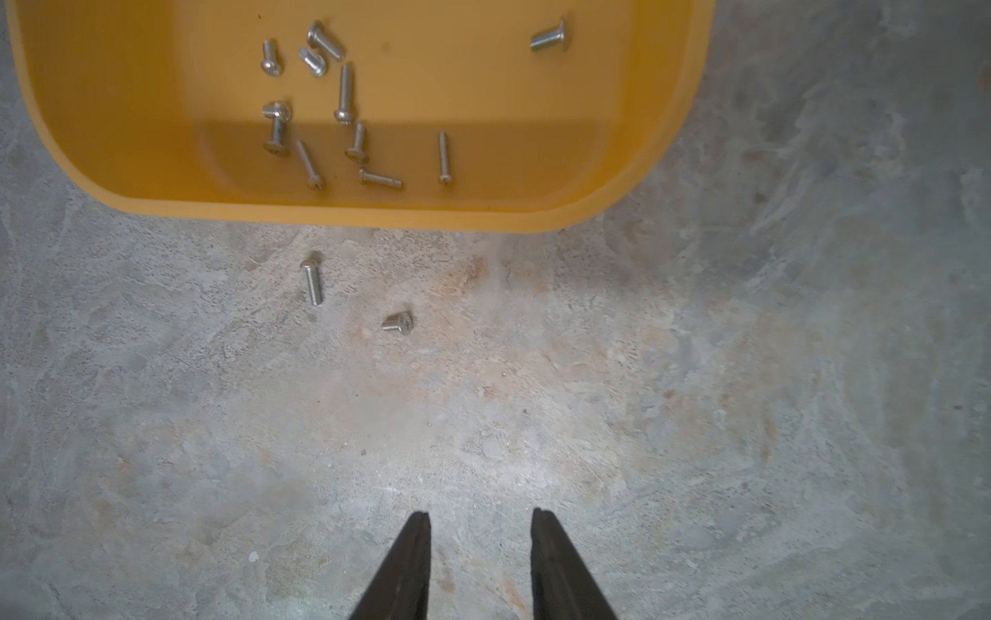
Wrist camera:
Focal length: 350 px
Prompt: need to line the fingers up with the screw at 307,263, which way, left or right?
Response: Left.

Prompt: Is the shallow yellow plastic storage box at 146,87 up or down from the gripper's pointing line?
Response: Up.

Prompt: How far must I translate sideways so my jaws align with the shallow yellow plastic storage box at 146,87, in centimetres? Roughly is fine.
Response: 18 cm to the left.

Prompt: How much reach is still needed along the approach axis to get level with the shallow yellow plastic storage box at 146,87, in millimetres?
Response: 153 mm.

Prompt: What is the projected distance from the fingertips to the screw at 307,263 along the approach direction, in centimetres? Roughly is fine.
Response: 12 cm.

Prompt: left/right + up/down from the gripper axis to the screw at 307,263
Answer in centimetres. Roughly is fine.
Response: 10 cm to the left, 3 cm up.

